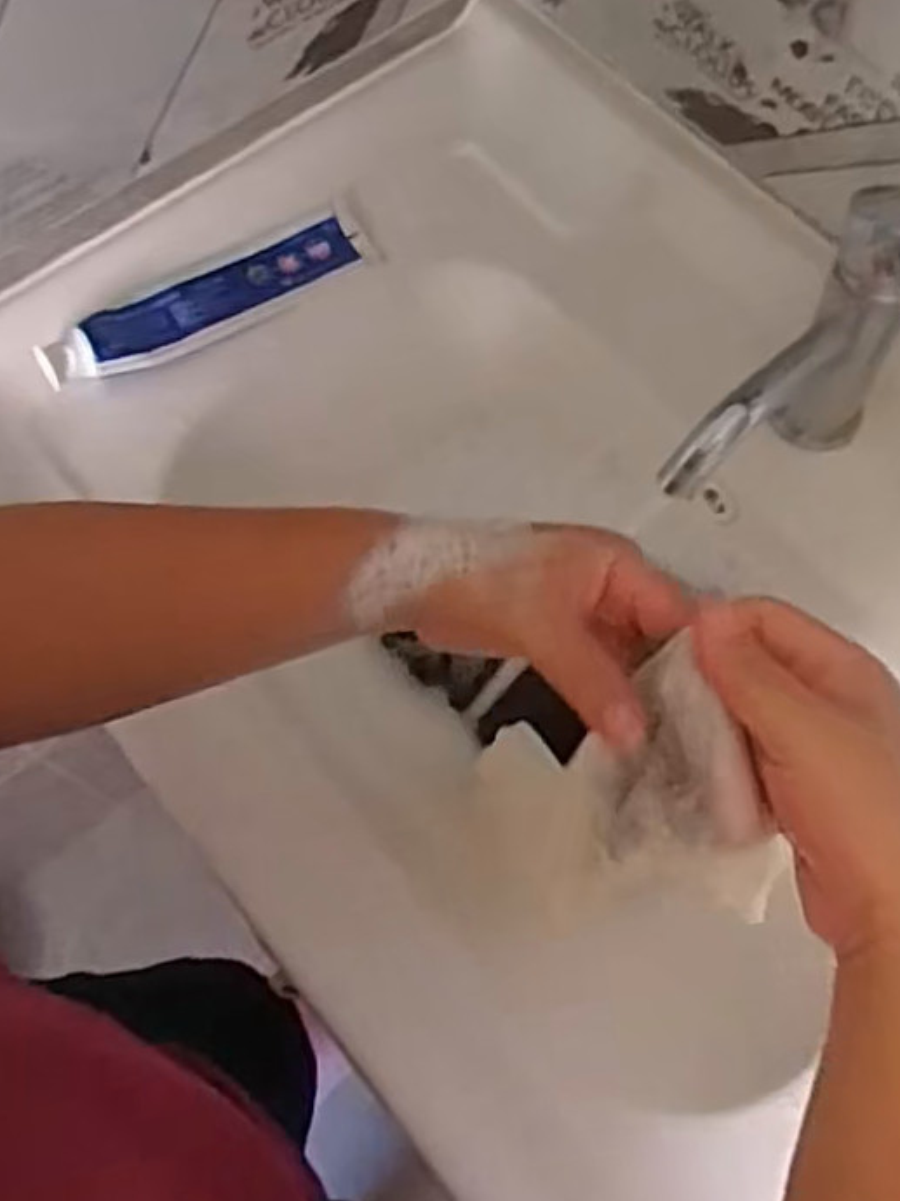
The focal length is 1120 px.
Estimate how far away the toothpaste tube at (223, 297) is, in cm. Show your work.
Edge pixels: (46, 377), (363, 232)
Actual size ≈ 21.2 cm
Size in pixels = √((363 − 46)² + (377 − 232)²) = 349 px
Depth = focal length × actual size ÷ size in pixels = 1120 × 21.2 ÷ 349 = 68.0 cm
